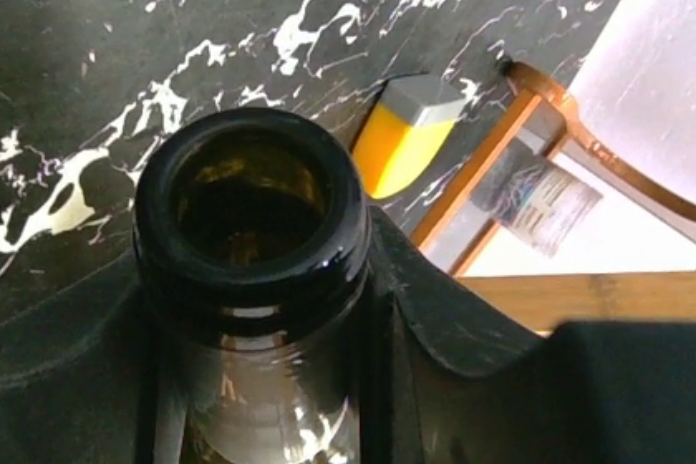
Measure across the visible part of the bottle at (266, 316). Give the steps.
Real size ≈ 2.6 cm
Opposite edges: (154, 316), (353, 316)
Size in the image = 353 - 154 = 199 px
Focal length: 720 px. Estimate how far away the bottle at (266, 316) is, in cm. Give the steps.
Distance from the camera = focal length * real size / size in the image = 720 * 2.6 / 199 = 9.4 cm
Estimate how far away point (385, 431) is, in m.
0.086
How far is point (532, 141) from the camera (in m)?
0.495
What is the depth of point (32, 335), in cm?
7.8
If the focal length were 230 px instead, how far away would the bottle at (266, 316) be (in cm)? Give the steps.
Distance from the camera = focal length * real size / size in the image = 230 * 2.6 / 199 = 3.0 cm
